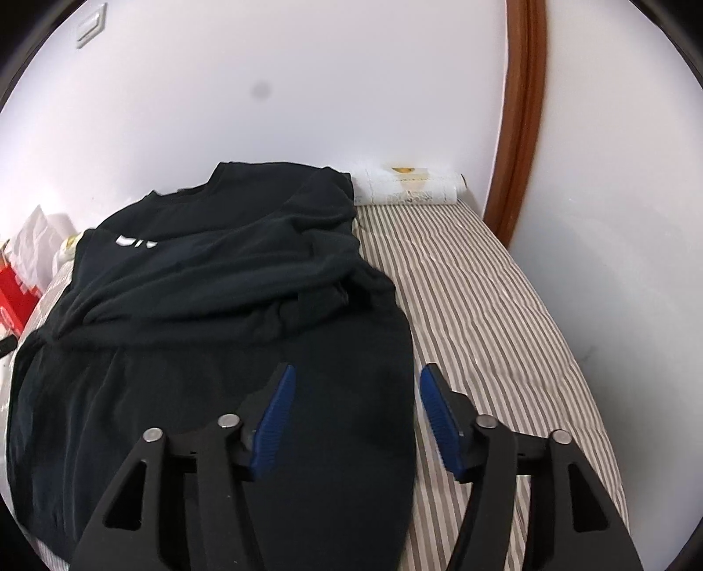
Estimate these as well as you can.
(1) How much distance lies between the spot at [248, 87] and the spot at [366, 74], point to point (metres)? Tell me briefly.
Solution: About 0.193 m.
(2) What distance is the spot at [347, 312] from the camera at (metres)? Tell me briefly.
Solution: Somewhere near 0.274 m.
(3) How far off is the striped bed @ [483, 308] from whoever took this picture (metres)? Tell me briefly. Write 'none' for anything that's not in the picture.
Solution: About 0.285 m.
